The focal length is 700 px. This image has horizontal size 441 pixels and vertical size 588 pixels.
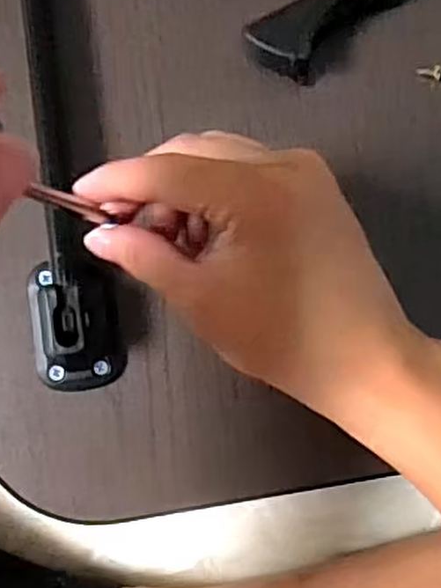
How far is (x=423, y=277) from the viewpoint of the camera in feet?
1.189

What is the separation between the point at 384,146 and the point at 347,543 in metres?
0.200

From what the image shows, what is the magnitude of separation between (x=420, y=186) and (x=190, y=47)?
13.3 cm

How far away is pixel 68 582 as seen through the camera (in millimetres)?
318

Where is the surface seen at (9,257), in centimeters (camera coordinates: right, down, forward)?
(-9.7, -1.6, 33.0)

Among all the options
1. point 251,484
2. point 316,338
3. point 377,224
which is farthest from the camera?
point 377,224

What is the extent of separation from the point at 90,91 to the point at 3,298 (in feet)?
0.352

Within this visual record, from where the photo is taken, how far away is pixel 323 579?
31.1 centimetres

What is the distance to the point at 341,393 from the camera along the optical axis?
9.45 inches

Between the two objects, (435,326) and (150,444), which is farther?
(435,326)

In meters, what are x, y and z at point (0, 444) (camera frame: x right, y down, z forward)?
(-0.101, 0.069, 0.321)

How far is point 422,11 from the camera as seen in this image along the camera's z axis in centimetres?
36.0

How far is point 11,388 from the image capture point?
1.065 ft

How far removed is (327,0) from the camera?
33.5 centimetres

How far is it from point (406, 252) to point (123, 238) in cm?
16.1

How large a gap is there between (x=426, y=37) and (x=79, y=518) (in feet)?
0.950

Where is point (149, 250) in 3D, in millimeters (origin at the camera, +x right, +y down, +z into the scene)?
(-26, -16, 263)

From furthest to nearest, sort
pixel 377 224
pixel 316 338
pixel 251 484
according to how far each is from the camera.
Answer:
pixel 377 224, pixel 251 484, pixel 316 338

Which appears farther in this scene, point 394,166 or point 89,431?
point 394,166

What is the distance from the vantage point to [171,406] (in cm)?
33.1

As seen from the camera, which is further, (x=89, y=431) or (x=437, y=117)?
(x=437, y=117)

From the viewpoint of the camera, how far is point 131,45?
1.153 feet

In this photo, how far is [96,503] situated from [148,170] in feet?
0.534
